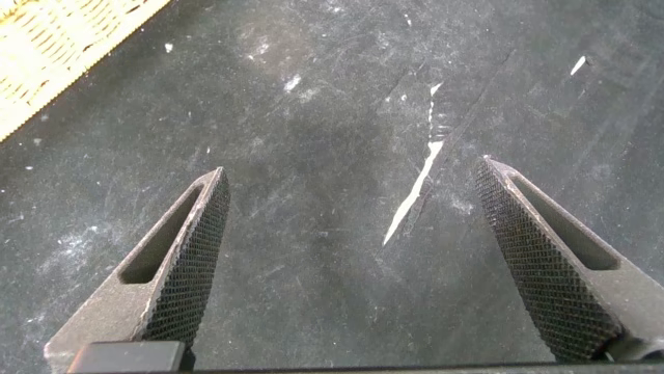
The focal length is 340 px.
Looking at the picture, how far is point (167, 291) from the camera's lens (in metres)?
0.076

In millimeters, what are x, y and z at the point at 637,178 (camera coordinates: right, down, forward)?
(238, -6, 253)

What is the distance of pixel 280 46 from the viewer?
24.2cm

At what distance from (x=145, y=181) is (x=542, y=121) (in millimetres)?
286

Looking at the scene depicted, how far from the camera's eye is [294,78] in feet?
0.781

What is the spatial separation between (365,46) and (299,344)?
0.210 m

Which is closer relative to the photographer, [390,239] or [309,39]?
[390,239]

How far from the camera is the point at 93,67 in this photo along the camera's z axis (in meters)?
0.224

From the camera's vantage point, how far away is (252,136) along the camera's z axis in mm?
225

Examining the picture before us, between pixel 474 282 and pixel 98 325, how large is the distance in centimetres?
21.5

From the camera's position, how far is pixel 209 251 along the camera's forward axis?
0.101m

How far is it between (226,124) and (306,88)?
0.199 ft

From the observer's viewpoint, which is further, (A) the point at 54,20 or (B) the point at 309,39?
(B) the point at 309,39

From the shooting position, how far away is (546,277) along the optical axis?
0.276 feet

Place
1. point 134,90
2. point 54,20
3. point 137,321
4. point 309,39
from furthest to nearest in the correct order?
point 309,39
point 134,90
point 54,20
point 137,321

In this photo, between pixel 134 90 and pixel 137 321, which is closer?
pixel 137 321

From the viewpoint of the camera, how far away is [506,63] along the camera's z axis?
26.1cm

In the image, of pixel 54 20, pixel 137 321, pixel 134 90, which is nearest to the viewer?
pixel 137 321

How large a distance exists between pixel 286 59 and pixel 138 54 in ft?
0.335

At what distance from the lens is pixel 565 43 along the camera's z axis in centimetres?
27.2

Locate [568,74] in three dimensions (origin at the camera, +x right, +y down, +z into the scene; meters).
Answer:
(0.194, -0.089, 0.266)

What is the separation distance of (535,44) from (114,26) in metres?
0.313

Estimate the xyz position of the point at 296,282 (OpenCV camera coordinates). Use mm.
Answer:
(-18, 60, 208)
